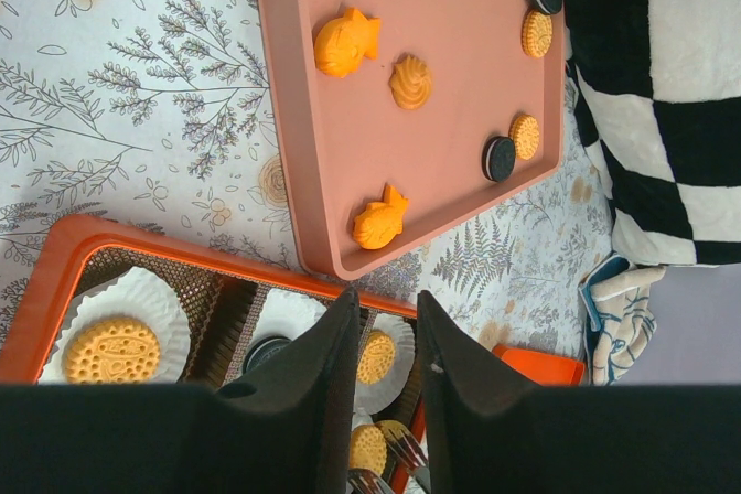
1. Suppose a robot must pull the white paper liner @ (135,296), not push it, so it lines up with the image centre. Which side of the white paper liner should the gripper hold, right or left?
right
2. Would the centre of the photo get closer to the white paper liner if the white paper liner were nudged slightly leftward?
no
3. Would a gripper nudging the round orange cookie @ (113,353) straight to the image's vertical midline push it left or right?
right
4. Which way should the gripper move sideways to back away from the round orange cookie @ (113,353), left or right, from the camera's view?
right
